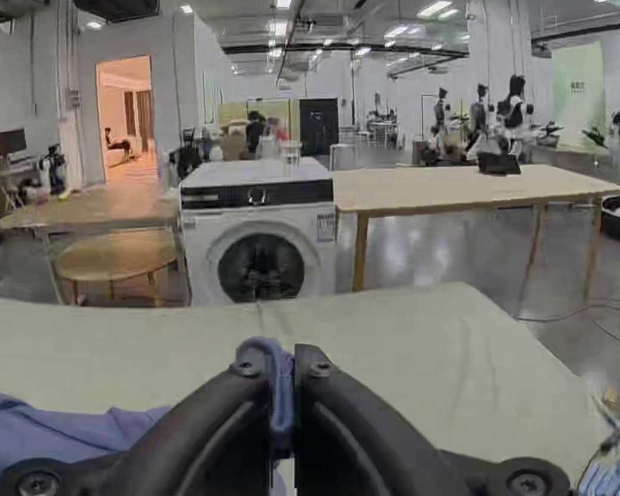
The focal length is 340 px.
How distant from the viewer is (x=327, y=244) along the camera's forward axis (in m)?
1.34

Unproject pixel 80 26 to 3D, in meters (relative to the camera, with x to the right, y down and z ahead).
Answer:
(-4.303, -4.069, 4.440)

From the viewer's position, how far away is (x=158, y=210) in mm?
1284

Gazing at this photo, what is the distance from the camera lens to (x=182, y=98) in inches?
211.28

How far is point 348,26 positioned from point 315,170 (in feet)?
25.50

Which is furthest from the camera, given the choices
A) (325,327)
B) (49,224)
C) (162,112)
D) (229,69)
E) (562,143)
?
(229,69)

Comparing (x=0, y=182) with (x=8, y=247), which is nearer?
(x=8, y=247)

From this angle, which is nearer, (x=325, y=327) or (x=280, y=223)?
(x=325, y=327)

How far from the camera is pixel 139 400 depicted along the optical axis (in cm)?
58.5

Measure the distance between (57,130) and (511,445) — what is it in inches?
257.12

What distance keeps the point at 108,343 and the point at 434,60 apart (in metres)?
8.57

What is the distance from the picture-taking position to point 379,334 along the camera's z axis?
31.66 inches

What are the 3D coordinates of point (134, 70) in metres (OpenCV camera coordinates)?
(-3.427, -3.414, 5.443)

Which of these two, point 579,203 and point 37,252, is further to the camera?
point 579,203

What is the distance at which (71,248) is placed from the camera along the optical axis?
1.68m

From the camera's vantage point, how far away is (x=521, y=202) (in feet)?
4.40

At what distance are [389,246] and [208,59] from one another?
5817 millimetres

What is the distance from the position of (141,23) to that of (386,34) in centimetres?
575.6

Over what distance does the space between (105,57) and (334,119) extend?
519.5 cm

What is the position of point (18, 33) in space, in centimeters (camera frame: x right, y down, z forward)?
(-511.8, -360.9, 359.7)

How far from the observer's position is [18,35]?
3.60 metres

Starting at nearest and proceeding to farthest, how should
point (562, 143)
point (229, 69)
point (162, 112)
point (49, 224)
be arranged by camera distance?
point (49, 224)
point (562, 143)
point (162, 112)
point (229, 69)

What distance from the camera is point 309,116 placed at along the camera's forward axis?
7.46m
